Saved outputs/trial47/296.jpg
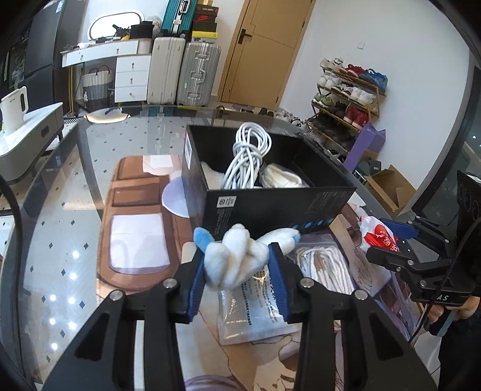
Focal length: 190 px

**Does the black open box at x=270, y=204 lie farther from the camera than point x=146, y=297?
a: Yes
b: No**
a

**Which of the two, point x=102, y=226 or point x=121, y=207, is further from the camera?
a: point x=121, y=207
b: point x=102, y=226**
a

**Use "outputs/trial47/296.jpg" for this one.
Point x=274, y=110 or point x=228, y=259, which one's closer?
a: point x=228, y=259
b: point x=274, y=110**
a

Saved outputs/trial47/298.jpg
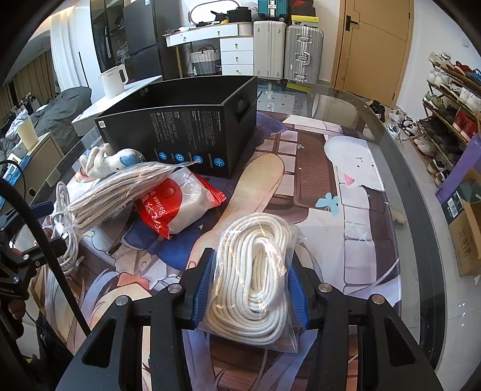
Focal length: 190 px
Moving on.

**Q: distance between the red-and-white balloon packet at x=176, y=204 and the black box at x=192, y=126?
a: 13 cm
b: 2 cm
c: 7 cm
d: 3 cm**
c

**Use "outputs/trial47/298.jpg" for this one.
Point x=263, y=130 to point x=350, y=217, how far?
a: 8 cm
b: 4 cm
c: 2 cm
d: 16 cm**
d

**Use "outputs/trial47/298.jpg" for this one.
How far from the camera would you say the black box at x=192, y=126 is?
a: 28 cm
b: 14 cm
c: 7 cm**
b

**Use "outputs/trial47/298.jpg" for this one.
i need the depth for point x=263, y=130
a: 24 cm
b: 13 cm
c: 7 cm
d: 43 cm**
a

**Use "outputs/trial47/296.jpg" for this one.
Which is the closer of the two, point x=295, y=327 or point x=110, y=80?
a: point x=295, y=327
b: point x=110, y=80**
a

